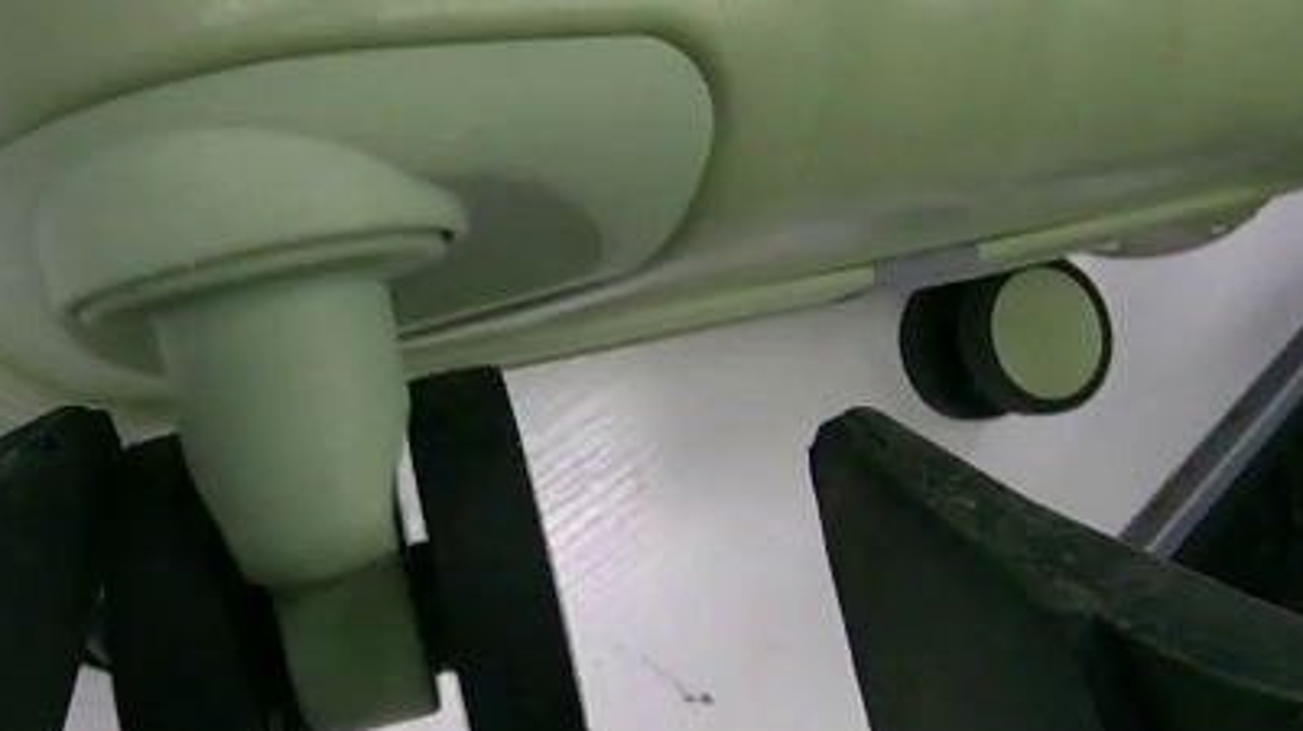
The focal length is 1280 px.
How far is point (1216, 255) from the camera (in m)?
0.550
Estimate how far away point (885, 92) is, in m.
0.147
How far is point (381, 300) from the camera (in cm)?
12.7
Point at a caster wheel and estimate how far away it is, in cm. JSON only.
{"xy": [206, 713], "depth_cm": 12.6}
